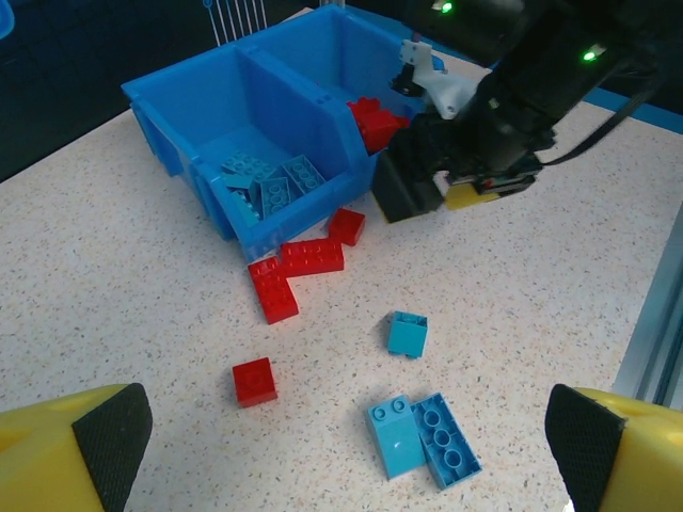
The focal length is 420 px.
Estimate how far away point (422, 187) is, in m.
0.312
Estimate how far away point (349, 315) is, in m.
0.408
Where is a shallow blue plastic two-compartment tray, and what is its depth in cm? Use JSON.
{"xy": [267, 95], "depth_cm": 50.6}
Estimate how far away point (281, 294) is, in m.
0.401
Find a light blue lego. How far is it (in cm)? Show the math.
Location: (392, 427)
Edge pixels: (383, 402), (410, 469)
Apparent span = √((410 - 383)² + (469 - 402)²) = 72 px
True span ≈ 5.6 cm
Depth = focal length · true span / apparent span = 420 · 5.6 / 72 = 32.7 cm
